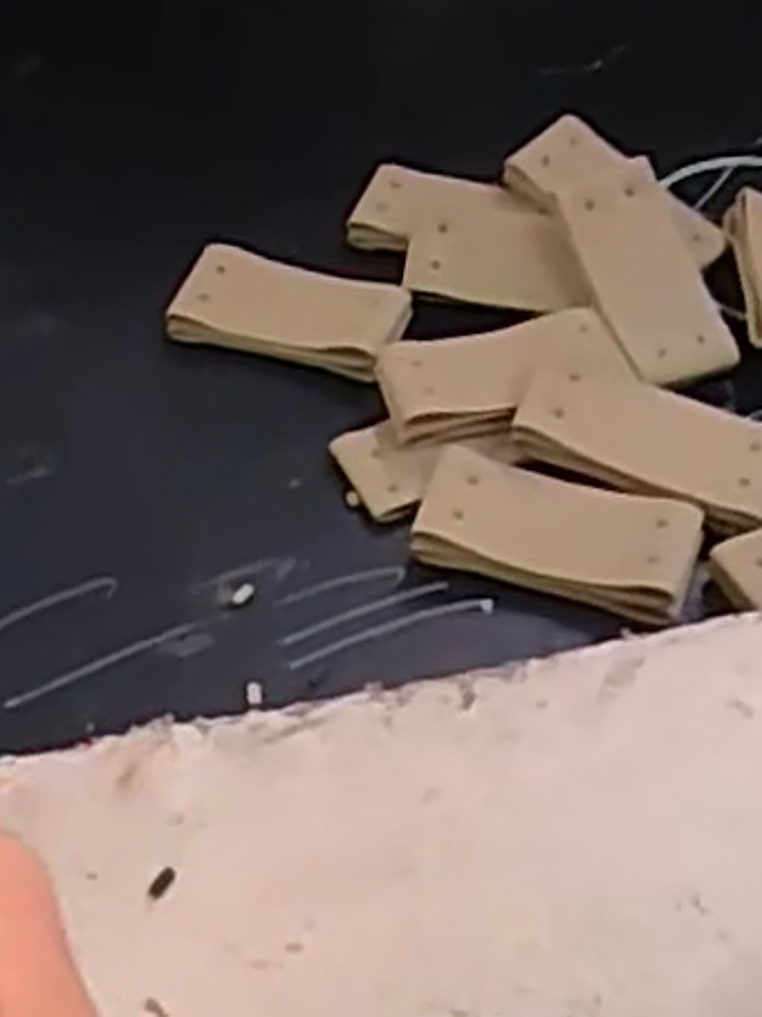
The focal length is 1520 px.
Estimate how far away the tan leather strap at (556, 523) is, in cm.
35.4
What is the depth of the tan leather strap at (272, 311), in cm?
41.4
